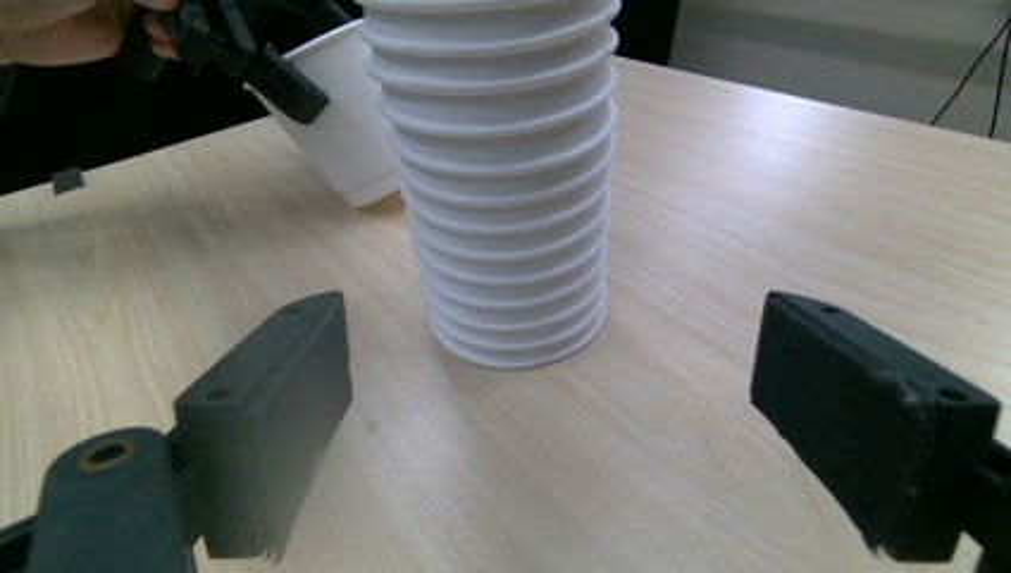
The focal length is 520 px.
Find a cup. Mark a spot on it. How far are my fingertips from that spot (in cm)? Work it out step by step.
Where the fingertips would meet: at (545, 316), depth ≈ 11.2 cm
Cup: at (342, 144), depth ≈ 30.8 cm
Ahead = object depth − fingertip depth = 30.8 − 11.2 = 19.6 cm
Right of the fingertips ≈ -10.6 cm
Down from the fingertips ≈ -9.1 cm
Total distance = √(ahead² + right² + down²) = √(19.6² + (-10.6)² + (-9.1)²) = 24.1 cm
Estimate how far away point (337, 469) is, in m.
0.196
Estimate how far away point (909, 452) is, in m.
0.064
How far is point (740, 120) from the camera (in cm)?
41.8
